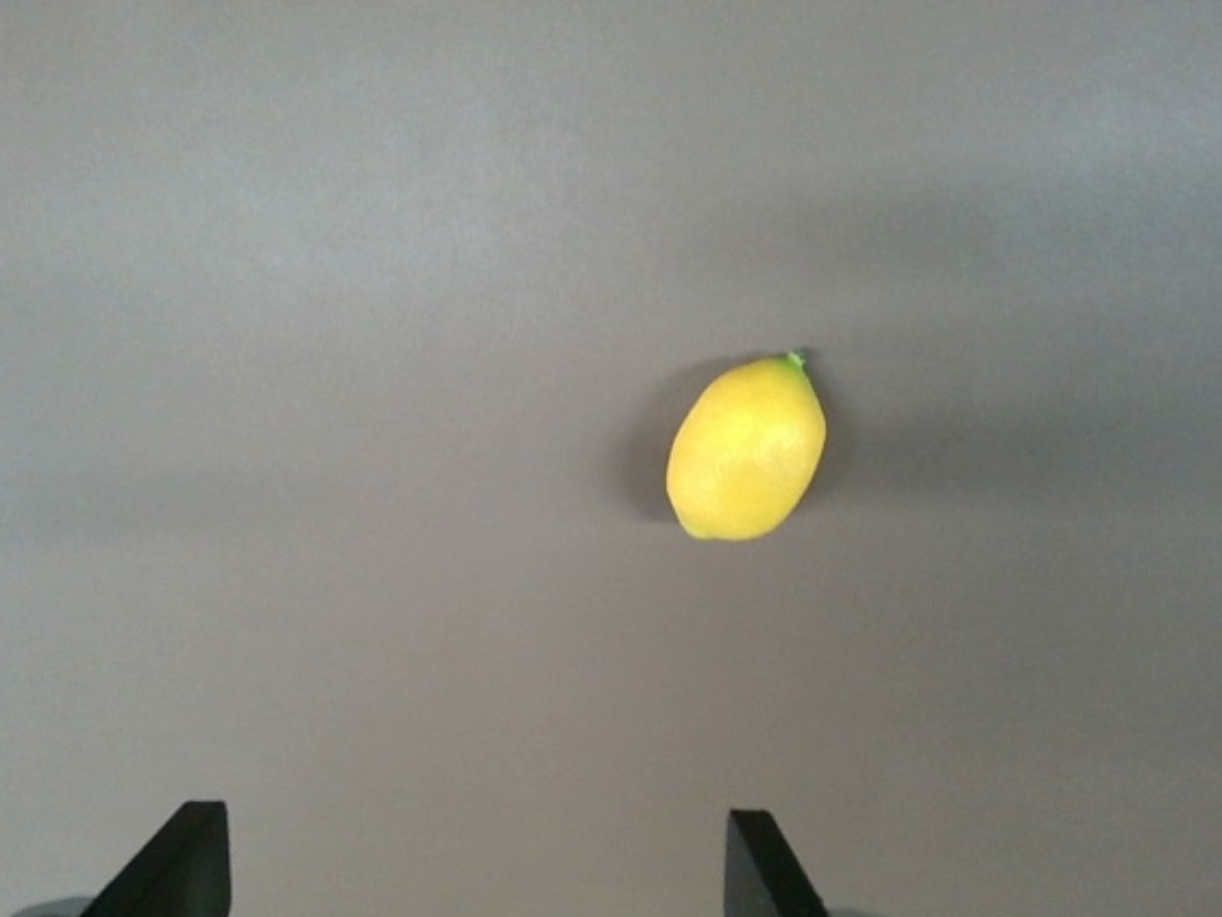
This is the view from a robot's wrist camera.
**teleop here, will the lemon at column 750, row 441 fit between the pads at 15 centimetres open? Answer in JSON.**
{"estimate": true}

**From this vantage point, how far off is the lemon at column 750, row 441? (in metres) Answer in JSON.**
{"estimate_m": 0.364}

